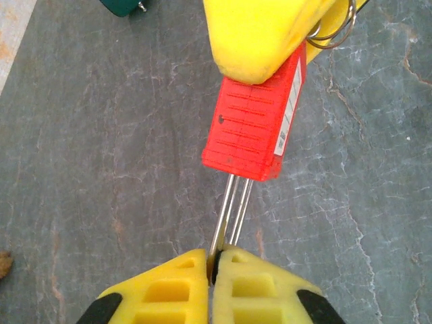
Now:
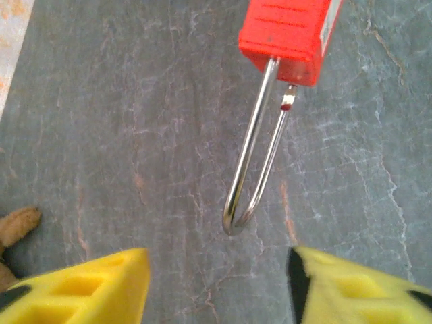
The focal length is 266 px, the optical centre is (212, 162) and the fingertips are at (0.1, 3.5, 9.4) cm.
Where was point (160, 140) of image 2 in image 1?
[139, 185]
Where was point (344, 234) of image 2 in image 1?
[318, 282]
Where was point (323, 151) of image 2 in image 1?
[295, 200]
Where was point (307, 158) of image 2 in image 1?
[280, 206]
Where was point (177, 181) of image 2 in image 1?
[156, 227]
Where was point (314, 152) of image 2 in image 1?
[287, 201]
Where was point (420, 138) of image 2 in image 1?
[381, 189]
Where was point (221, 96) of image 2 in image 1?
[199, 144]
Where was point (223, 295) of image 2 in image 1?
out of view
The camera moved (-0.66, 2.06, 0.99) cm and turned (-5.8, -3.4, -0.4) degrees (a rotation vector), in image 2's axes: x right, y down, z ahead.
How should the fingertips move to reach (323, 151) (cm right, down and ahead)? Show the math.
Same point in image 1: (295, 200)
Lens distortion: small
With the camera's turn undone = (295, 200) rotated by (5.8, 3.4, 0.4) degrees = (312, 174)
Disparity in y = 174 - 151 = 23 px
Pixels from centre = 174 - 162 = 12 px
Depth = (focal length × move down - pixels from centre × move ahead) / disparity = (266 × 2.06 - 12 × 0.99) / 23 = (547.96 - 11.88) / 23 = 536.08 / 23 = 23.3 cm
Right of the camera = (x - centre x) × depth / focal length = (323 - 212) × 23.3 / 266 = 9.7 cm
Down from the camera = (y - centre y) × depth / focal length = (151 - 162) × 23.3 / 266 = -1.0 cm
From the fingertips = (right, down, depth) - fingertips = (9.7, -1.0, 23.3) - (0.1, 3.5, 9.4) = (9.6, -4.5, 13.9) cm
If I closed now, would that point be between the fingertips? no
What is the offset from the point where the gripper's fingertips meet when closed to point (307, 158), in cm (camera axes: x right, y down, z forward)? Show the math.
Same point in image 1: (280, 206)
Lens distortion: small
With the camera's turn undone = (280, 206) rotated by (5.8, 3.4, 0.4) degrees = (296, 180)
Disparity in y = 180 - 158 = 22 px
Pixels from centre = 180 - 162 = 18 px
Depth = (focal length × move down - pixels from centre × move ahead) / disparity = (266 × 2.06 - 18 × 0.99) / 22 = (547.96 - 17.82) / 22 = 530.14 / 22 = 24.1 cm
Right of the camera = (x - centre x) × depth / focal length = (307 - 212) × 24.1 / 266 = 8.6 cm
Down from the camera = (y - centre y) × depth / focal length = (158 - 162) × 24.1 / 266 = -0.4 cm
From the fingertips = (right, down, depth) - fingertips = (8.6, -0.4, 24.1) - (0.1, 3.5, 9.4) = (8.5, -3.9, 14.7) cm
If I closed now, would that point be between the fingertips? no
